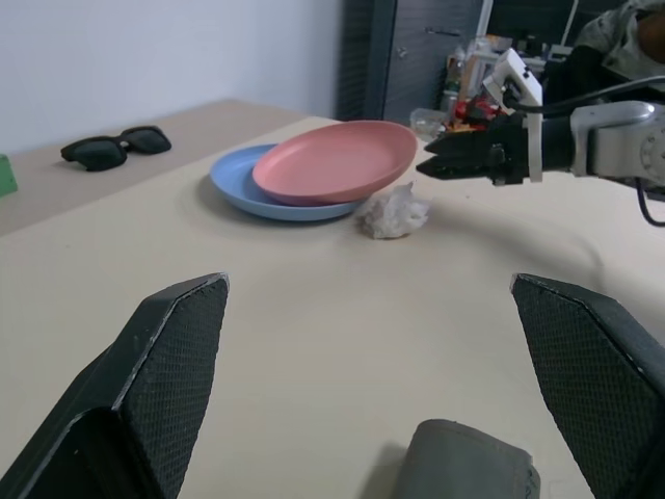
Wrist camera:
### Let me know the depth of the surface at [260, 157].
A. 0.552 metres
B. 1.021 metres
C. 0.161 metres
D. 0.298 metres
A.

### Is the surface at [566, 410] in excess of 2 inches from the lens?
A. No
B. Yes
B.

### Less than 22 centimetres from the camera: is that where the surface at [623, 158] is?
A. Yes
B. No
B.

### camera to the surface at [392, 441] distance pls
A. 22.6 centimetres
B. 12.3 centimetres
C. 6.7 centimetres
A.

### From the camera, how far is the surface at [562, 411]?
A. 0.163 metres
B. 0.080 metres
B.

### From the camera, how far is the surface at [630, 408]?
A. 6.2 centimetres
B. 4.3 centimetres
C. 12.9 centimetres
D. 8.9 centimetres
A.

